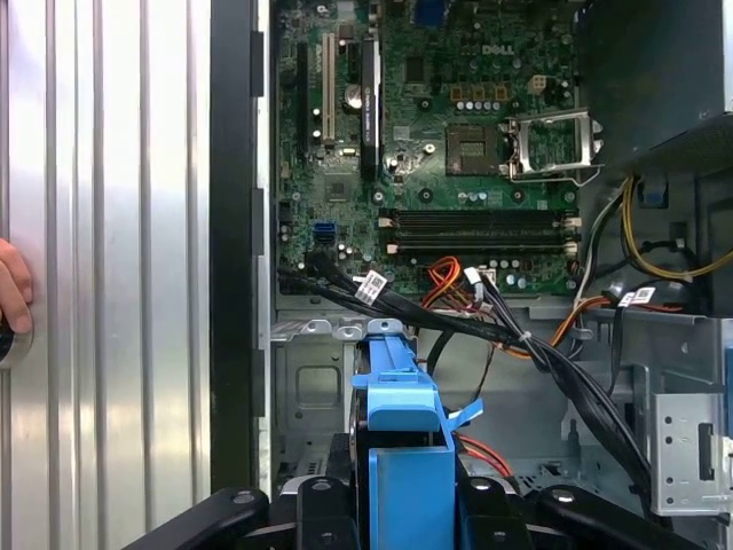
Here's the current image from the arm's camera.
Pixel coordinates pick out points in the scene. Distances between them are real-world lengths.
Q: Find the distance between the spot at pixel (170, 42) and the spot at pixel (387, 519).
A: 42.0 centimeters
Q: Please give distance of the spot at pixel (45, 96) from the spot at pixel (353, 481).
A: 43.1 centimeters
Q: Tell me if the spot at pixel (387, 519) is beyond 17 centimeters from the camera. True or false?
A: false
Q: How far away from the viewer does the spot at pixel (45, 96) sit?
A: 38.4 centimeters
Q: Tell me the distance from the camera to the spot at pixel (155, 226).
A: 38.6 centimeters
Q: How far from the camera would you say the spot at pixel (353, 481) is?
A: 12.0 centimeters
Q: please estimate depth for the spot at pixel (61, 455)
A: 38.0 centimeters
